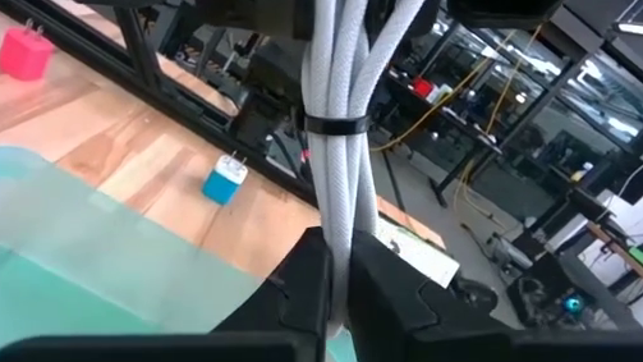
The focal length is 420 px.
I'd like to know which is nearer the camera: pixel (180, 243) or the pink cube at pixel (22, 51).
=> pixel (180, 243)
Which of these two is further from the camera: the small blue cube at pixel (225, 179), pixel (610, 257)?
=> pixel (610, 257)
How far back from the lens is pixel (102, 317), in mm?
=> ~256 mm
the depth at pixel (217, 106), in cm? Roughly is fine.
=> ~58 cm
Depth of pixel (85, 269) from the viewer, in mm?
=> ~265 mm
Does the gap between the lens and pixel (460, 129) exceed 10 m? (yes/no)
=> no
